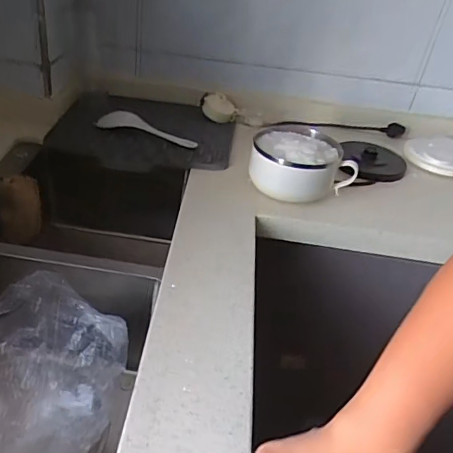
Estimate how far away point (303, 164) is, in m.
0.767
